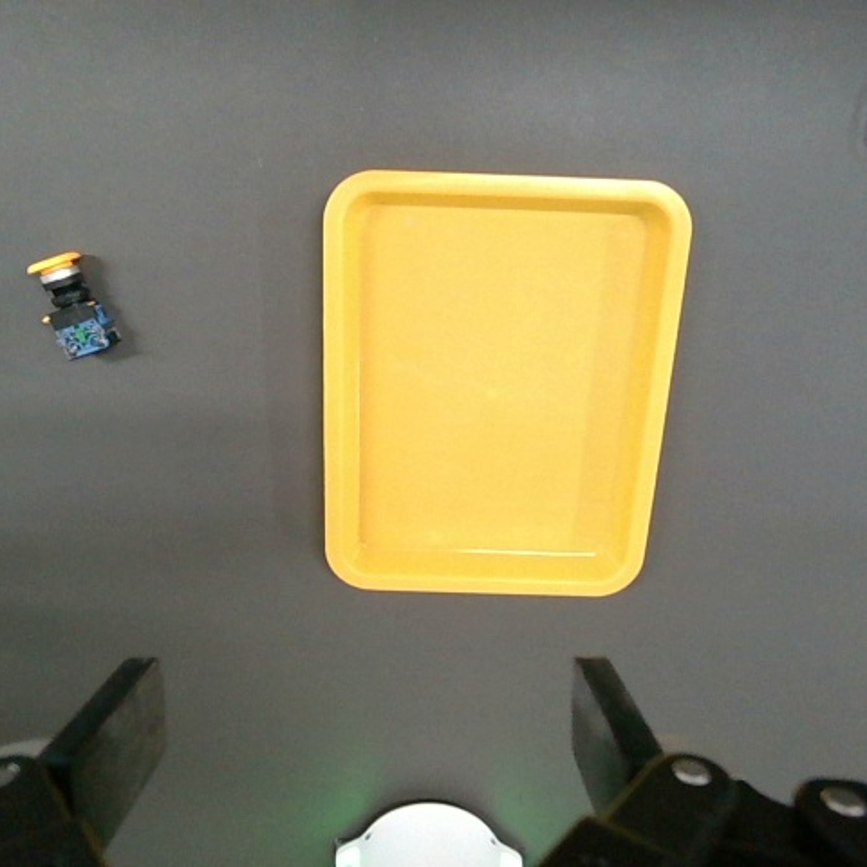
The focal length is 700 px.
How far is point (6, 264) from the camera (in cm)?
54.6
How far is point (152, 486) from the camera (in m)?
0.599
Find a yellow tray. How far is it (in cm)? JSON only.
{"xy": [506, 179], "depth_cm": 49.8}
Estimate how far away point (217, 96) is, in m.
0.506
